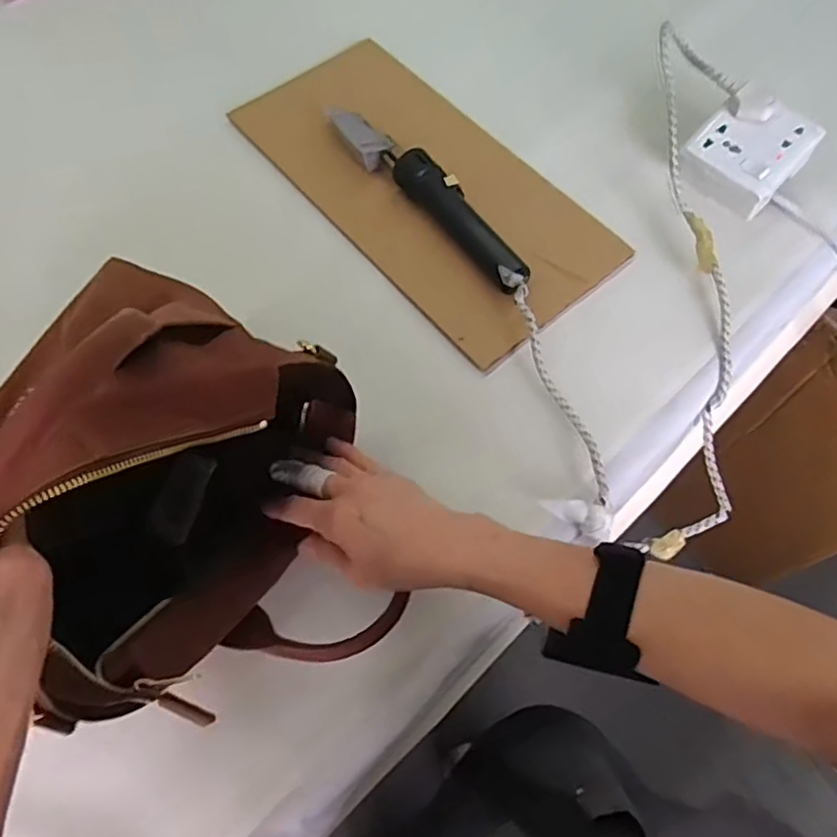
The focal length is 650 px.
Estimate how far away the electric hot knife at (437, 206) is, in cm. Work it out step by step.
Opposite edges: (336, 110), (528, 282)
True span across the line of sight ~ 23.2 cm
Span in the image = sqrt((528 - 336)**2 + (282 - 110)**2) = 258 px
Distance = focal length * true span / span in the image = 650 * 23.2 / 258 = 58.4 cm
